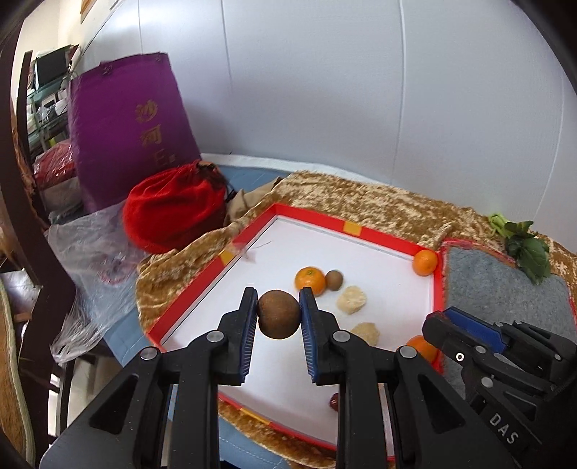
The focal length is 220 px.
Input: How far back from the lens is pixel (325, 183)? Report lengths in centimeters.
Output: 41 centimeters
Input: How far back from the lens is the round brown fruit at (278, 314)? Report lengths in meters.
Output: 0.10 meters
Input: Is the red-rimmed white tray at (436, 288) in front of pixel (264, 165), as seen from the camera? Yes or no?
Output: yes
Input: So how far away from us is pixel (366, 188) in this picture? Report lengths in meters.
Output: 0.40 meters
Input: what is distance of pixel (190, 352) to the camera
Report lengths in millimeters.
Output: 67 millimeters
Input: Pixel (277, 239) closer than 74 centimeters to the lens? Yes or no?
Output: yes
